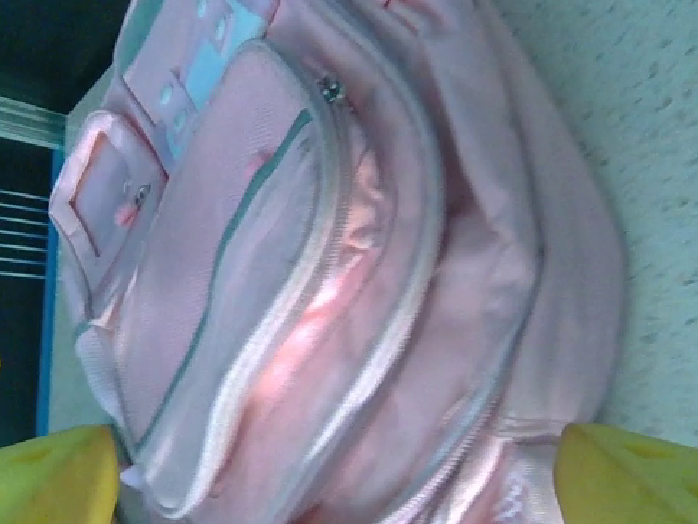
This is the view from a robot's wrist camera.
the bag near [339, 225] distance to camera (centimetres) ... 19.5
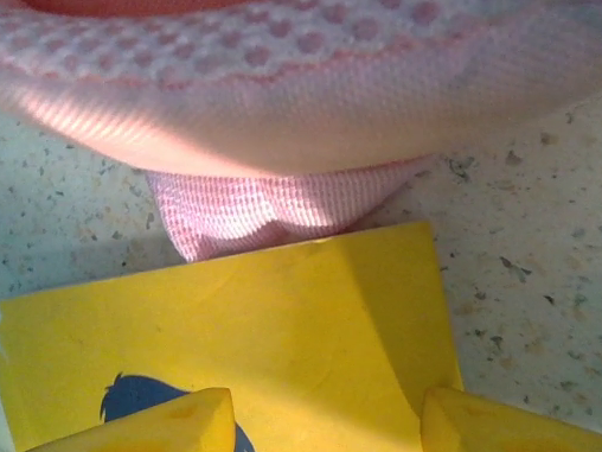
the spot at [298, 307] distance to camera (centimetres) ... 10.1
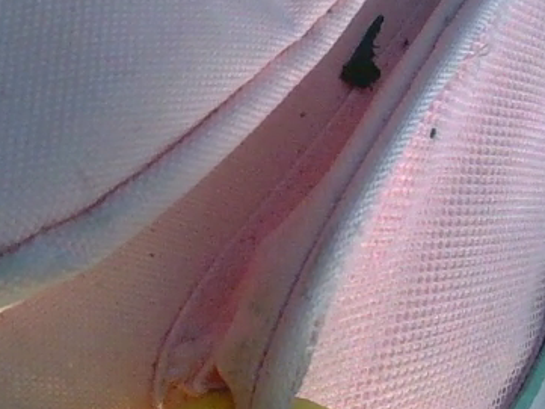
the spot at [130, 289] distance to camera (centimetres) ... 9.7
